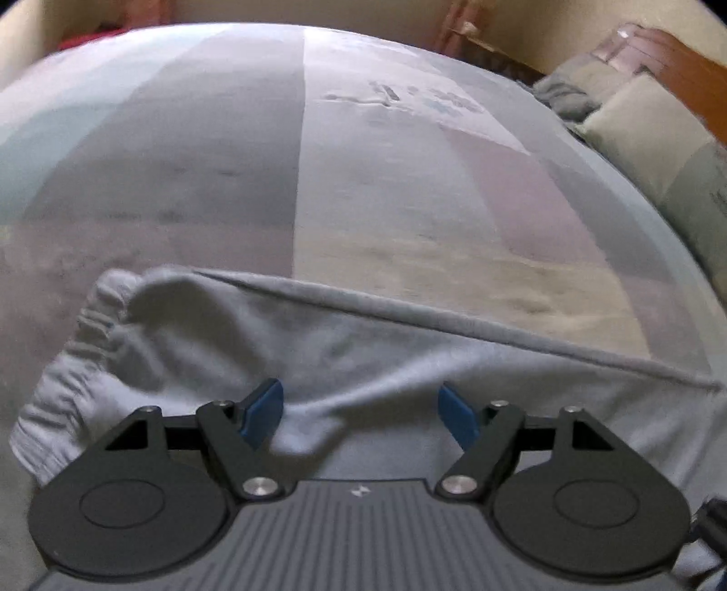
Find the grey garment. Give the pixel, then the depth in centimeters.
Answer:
[363,346], 18.2 centimeters

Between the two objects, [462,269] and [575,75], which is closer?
[462,269]

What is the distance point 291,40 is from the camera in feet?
1.953

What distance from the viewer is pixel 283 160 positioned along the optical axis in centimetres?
29.3

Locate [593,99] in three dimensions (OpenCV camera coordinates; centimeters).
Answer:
(75.9, -68.5, 76.7)

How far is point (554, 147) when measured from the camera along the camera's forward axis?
565 mm

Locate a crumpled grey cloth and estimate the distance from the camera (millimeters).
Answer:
(563, 96), 855 millimeters

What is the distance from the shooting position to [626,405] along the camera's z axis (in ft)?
0.730

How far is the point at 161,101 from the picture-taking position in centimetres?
32.5

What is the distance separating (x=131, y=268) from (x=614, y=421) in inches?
15.04

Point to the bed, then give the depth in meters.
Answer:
(254, 150), 0.293 meters

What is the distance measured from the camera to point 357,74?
498mm

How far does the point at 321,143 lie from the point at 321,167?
0.046 metres

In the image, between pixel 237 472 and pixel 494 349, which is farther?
pixel 494 349

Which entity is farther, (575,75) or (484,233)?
(575,75)

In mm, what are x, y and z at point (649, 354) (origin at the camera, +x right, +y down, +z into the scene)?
(326, 53, 282)

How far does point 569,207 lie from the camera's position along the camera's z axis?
407mm

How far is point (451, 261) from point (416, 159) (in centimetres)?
15.2

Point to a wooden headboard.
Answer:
(681, 59)

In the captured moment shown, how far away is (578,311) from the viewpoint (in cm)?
28.2

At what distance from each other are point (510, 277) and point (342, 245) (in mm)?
149
